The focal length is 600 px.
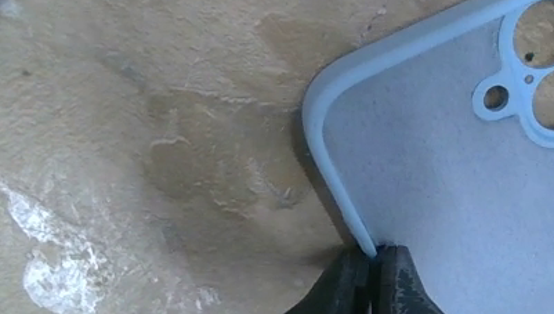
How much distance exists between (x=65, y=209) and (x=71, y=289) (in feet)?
0.064

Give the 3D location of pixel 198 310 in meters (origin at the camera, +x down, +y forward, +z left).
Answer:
(0.037, 0.148, 0.018)

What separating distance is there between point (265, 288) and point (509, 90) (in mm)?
76

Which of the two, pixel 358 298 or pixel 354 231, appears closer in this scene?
pixel 358 298

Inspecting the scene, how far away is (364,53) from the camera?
0.128 m

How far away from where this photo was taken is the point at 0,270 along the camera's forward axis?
5.37 inches

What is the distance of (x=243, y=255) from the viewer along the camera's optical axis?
14.4 centimetres

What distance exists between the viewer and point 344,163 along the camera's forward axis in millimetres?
138

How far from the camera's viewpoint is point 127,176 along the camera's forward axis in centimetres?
13.2

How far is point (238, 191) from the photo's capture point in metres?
0.138

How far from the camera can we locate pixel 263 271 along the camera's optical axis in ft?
0.482

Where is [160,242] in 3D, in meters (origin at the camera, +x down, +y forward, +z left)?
(0.019, 0.140, 0.025)

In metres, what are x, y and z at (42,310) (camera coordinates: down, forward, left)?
(0.033, 0.142, 0.049)

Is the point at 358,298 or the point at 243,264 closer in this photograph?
the point at 358,298

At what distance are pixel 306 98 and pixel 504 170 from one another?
57 millimetres

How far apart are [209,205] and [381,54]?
0.051m

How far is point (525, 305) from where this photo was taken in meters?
0.164

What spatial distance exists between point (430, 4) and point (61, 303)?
0.104 m

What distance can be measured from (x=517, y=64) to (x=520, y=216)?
0.043 meters

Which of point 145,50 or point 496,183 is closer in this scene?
point 145,50

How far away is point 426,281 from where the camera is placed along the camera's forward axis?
155 millimetres
